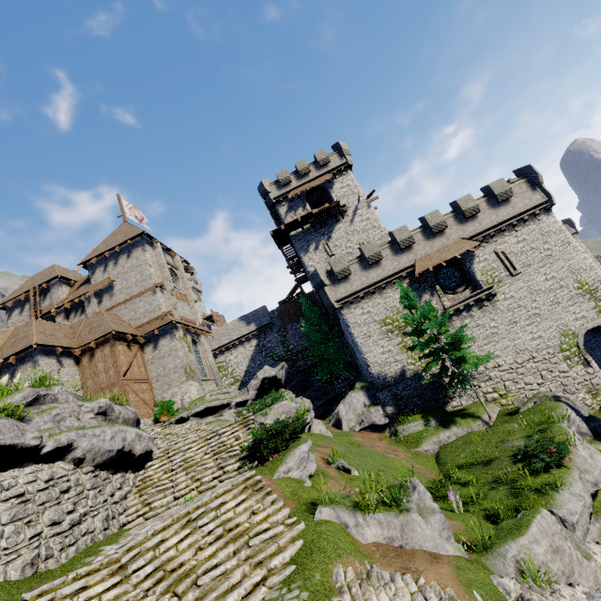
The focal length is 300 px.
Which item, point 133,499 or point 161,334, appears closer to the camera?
point 133,499

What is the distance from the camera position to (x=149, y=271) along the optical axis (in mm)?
26453

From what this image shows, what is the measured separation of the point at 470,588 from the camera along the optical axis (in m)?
6.46

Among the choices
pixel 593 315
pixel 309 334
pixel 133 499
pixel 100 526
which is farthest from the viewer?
pixel 309 334

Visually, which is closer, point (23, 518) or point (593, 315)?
point (23, 518)

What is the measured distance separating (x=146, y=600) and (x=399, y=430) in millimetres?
17252

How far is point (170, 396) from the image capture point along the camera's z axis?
2286 cm

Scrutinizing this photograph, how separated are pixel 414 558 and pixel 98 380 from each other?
22026mm

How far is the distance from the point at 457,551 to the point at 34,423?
12.8 metres

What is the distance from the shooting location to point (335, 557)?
22.2ft

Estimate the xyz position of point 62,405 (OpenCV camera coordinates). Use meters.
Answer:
(-8.50, 3.74, 10.73)

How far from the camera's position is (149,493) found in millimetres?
11258

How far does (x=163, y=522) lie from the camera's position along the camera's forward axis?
819 centimetres

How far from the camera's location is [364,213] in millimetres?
33781

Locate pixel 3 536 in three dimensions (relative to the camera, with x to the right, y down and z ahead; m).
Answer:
(-6.79, 5.40, 6.87)

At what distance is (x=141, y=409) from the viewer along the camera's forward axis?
843 inches

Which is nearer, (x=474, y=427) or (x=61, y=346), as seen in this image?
(x=474, y=427)

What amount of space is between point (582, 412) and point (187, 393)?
25.6 m

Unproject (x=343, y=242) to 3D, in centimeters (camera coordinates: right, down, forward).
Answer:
(475, -641, 3338)

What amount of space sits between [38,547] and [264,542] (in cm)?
557

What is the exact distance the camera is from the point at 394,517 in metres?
8.09

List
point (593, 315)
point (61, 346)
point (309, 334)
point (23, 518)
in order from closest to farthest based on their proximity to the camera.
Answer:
point (23, 518) → point (61, 346) → point (593, 315) → point (309, 334)

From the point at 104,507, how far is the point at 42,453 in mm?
2705
